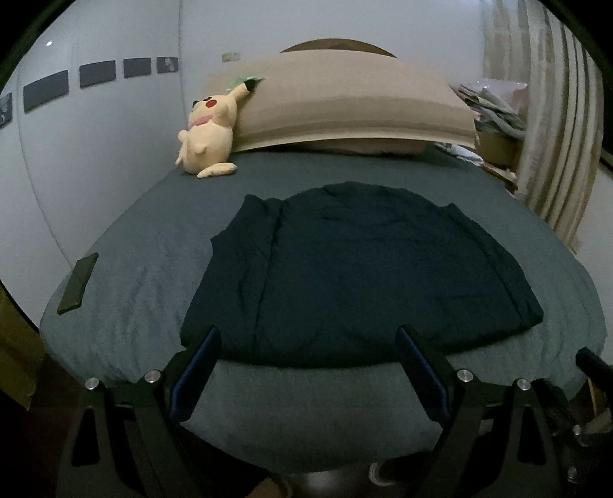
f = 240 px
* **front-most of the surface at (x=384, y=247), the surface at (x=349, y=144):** the surface at (x=384, y=247)
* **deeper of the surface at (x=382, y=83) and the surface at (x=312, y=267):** the surface at (x=382, y=83)
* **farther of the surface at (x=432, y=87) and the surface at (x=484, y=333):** the surface at (x=432, y=87)
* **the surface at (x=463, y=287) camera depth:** 281 mm
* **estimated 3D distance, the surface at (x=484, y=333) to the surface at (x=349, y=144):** 795 mm
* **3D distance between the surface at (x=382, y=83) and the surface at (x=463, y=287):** 807 mm
